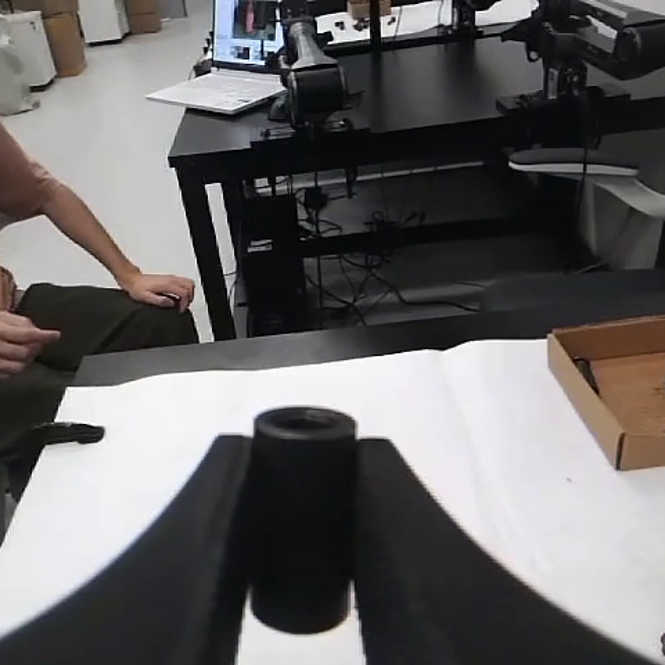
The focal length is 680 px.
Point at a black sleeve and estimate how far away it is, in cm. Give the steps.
Location: (302, 520)
Opposite edges: (295, 633), (305, 408)
Apparent size = √((305 − 295)² + (633 − 408)²) = 225 px
Actual size ≈ 3.5 cm
Depth = focal length × actual size ÷ apparent size = 680 × 3.5 ÷ 225 = 10.6 cm
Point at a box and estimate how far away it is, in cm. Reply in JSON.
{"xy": [600, 417], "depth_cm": 58.7}
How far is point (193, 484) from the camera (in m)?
0.096
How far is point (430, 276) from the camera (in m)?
2.279
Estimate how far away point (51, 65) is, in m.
5.378
